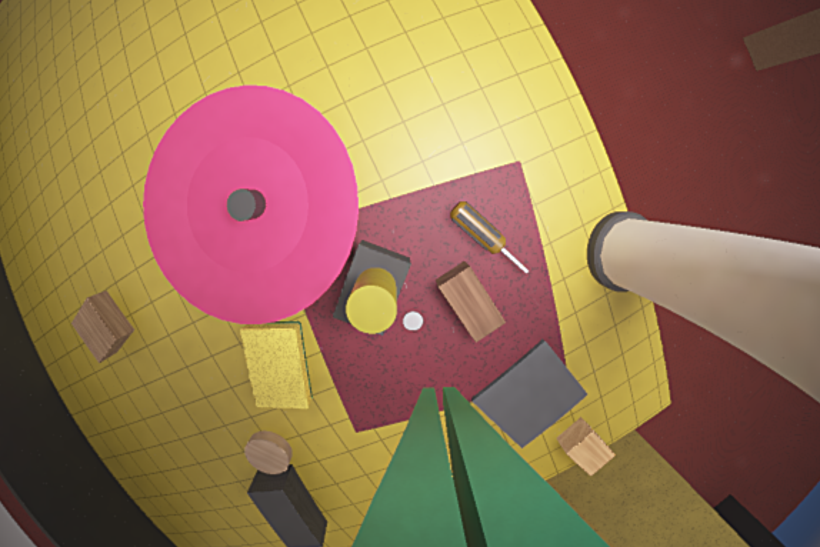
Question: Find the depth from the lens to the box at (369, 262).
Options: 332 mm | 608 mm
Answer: 332 mm

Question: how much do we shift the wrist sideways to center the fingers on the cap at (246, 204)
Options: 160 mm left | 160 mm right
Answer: 160 mm left

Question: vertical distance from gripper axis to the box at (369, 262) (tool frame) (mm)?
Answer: 8 mm up

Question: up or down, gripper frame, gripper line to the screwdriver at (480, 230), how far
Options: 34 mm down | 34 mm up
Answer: 34 mm up

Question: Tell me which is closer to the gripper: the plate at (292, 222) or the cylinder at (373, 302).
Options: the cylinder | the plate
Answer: the cylinder

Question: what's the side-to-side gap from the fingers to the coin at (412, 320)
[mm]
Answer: 5 mm left

